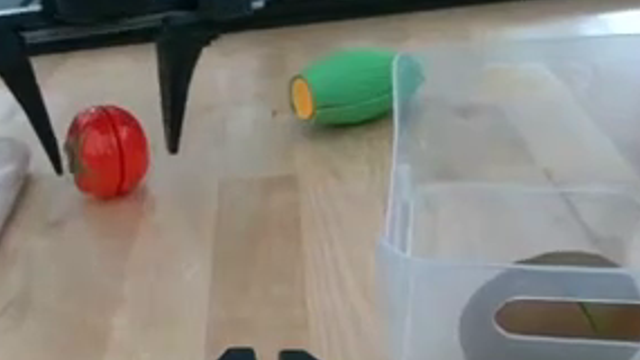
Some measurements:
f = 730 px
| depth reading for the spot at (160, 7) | 0.433 metres. |
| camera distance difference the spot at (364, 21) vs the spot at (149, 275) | 0.318 metres. |
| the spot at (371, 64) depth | 0.490 metres. |
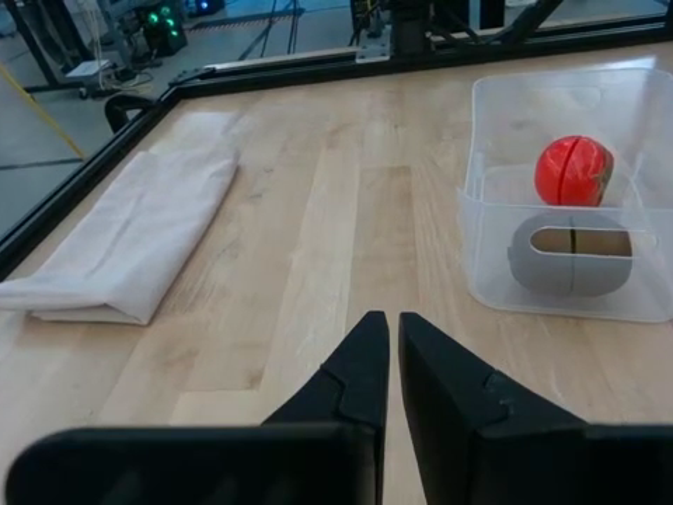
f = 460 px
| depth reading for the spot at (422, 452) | 0.083 metres. |
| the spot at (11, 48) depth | 4.420 metres. |
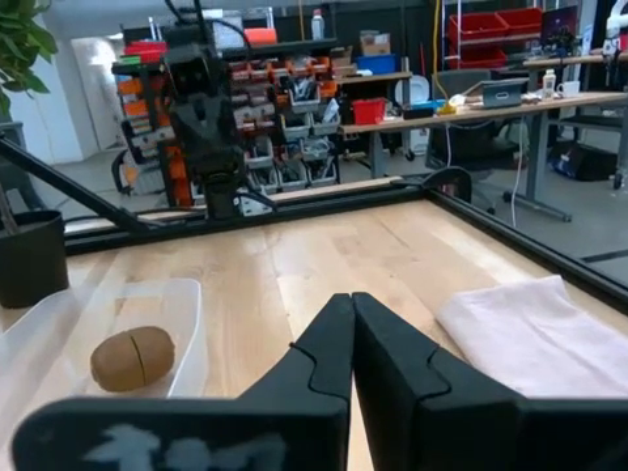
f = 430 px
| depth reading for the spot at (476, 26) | 4.169 metres. |
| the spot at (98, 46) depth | 4.495 metres. |
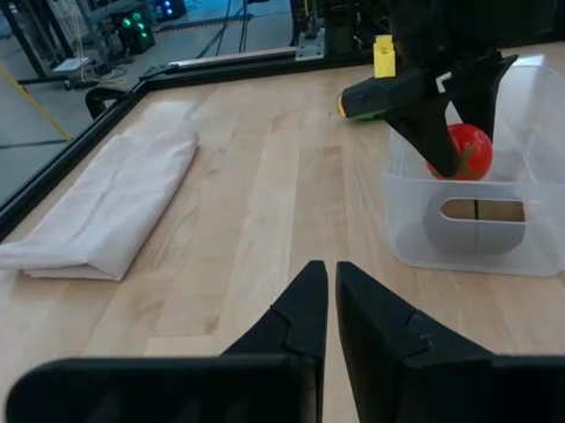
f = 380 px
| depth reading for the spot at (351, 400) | 0.210 metres. |
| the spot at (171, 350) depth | 0.256 metres. |
